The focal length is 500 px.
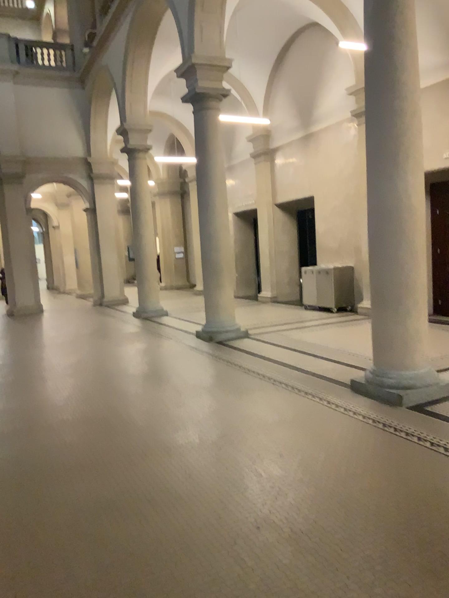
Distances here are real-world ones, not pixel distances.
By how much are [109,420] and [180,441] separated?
0.90 metres

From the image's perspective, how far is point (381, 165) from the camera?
4.72m

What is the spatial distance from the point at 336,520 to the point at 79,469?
1.90 m

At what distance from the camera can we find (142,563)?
2.52m

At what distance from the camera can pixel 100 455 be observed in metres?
3.87

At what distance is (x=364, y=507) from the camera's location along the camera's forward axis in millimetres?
2918

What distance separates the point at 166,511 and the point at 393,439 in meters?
1.89

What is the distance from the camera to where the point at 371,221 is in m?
4.83

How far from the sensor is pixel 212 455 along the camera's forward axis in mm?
3746

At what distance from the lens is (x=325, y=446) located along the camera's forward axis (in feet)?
12.5

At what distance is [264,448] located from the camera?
3.83 metres

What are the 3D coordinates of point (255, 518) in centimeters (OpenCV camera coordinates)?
(18, 130, 286)

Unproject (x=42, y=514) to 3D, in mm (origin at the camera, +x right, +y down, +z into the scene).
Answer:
(-1116, 1365, 3061)

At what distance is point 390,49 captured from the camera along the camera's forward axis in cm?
460

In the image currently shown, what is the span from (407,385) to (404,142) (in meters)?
2.30

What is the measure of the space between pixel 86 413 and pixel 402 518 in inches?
122

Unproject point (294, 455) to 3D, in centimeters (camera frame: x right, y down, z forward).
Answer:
(53, 121, 367)
